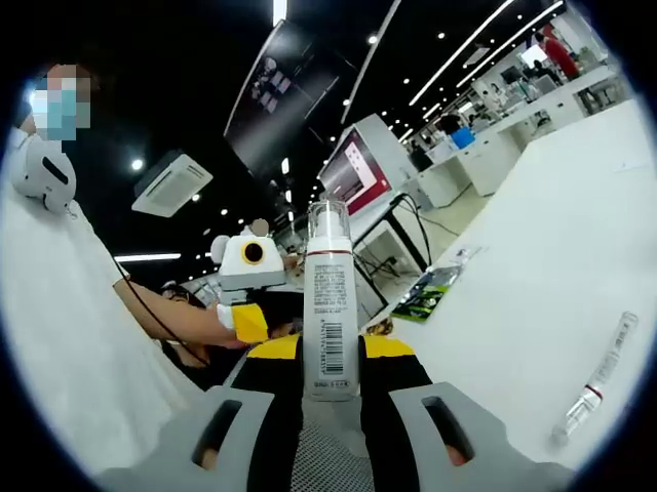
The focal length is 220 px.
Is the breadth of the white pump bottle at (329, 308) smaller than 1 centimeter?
no

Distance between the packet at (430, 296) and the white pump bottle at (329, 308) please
13.6 inches

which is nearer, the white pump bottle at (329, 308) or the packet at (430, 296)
the white pump bottle

